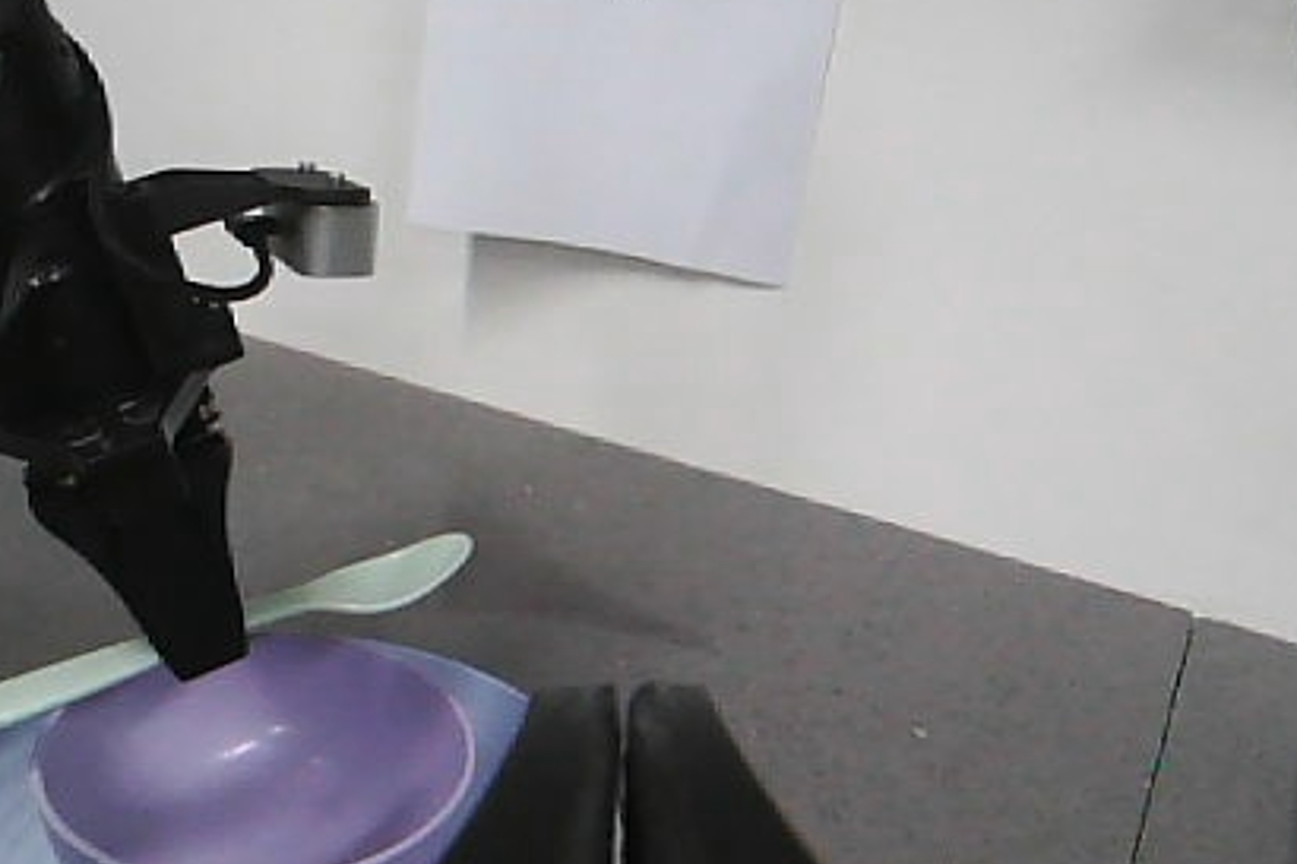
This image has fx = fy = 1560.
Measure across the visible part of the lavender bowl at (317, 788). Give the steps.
True size ≈ 13.0 cm
Opposite edges: (62, 863), (471, 743)
Size in pixels = √((471 − 62)² + (863 − 743)²) = 426 px
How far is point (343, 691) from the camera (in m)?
0.556
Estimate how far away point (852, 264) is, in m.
0.809
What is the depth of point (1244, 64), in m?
0.703
